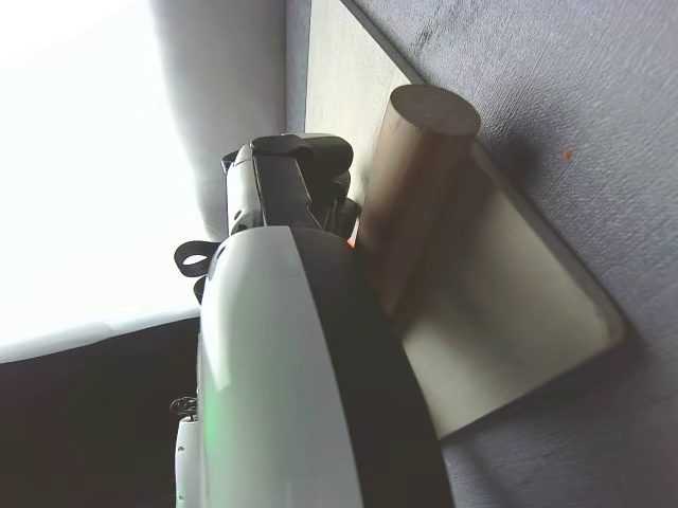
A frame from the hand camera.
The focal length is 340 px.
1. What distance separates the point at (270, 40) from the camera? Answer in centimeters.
30.4
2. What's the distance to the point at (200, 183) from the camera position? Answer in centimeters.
38.8
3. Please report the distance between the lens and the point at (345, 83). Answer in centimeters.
20.1
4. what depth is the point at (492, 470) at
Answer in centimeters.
14.7
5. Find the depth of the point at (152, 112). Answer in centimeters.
31.6
